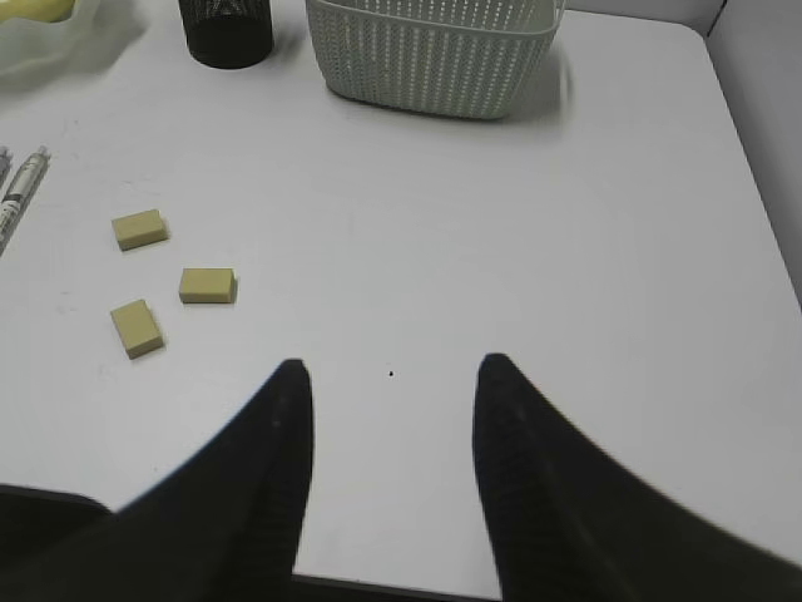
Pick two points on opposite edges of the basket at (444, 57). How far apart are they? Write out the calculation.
Real size ≈ 17.6 cm
Edges: (317, 59), (540, 59)
Apparent size = 540 - 317 = 223 px
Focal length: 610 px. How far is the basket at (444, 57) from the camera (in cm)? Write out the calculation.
Depth = focal length · real size / apparent size = 610 · 17.6 / 223 = 48.1 cm
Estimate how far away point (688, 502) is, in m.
0.336
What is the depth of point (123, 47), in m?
0.545
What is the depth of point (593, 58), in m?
0.583
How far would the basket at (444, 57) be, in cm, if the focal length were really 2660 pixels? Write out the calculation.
Depth = focal length · real size / apparent size = 2660 · 17.6 / 223 = 209.9 cm
